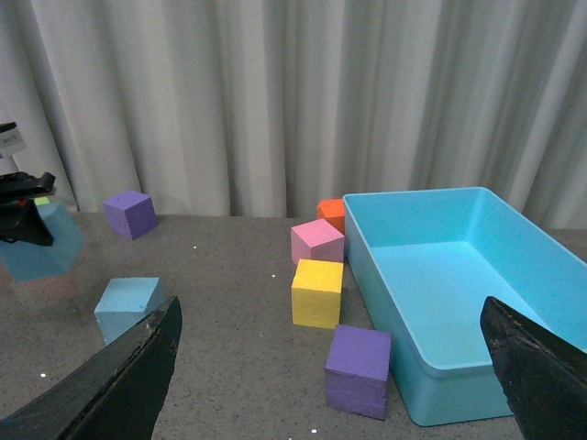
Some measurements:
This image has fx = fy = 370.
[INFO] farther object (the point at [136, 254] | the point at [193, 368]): point at [136, 254]
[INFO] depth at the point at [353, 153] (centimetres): 69.1
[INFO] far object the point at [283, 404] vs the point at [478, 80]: point at [478, 80]
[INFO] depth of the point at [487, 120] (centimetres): 60.3
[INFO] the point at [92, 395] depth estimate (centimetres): 6.4
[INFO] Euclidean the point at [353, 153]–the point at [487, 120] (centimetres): 23.0
